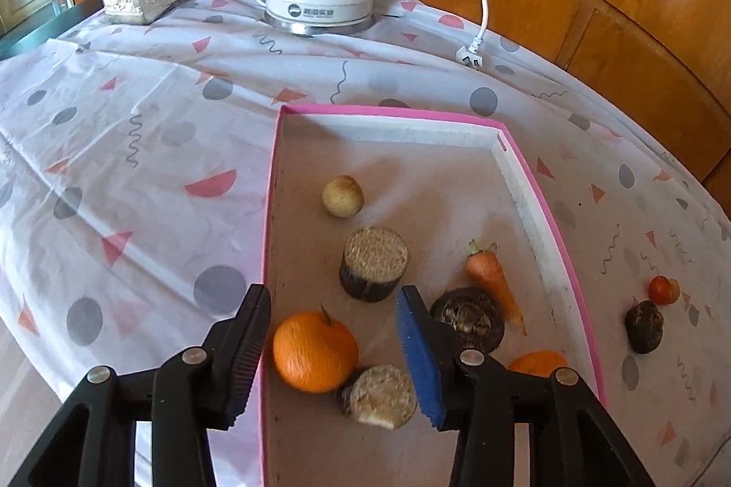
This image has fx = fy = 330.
The small yellow fruit at (341, 196) measures 2.4 centimetres across.
Checking the pink-rimmed box against the small orange at (314, 351), the one with less depth is the small orange.
The small yellow fruit at (341, 196) lies at roughly 19.7 centimetres from the camera.
